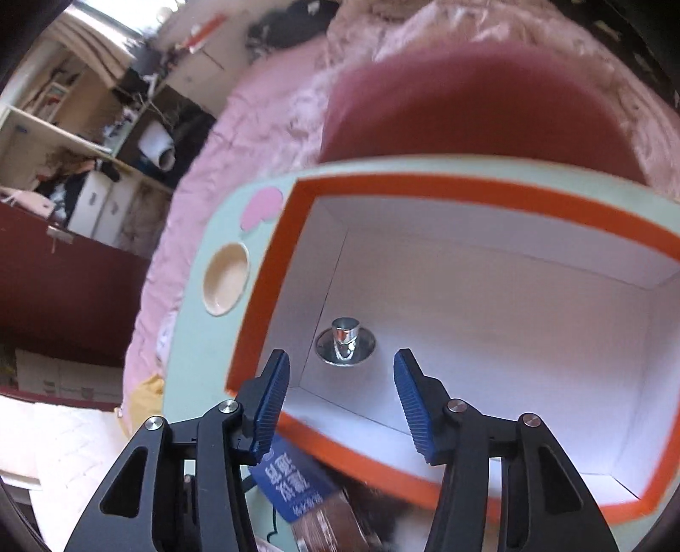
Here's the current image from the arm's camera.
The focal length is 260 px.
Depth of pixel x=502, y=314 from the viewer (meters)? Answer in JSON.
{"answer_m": 0.126}
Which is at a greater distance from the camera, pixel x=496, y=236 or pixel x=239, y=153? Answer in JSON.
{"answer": "pixel x=239, y=153"}
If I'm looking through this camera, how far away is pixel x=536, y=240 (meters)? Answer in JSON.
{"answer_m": 0.107}
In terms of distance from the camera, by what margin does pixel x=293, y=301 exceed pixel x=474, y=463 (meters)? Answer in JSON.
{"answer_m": 0.104}
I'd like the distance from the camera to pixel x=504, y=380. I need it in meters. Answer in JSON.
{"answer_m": 0.116}
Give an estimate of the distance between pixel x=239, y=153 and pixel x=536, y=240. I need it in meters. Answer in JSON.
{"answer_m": 0.777}
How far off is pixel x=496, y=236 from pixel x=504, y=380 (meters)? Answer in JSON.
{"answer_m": 0.079}
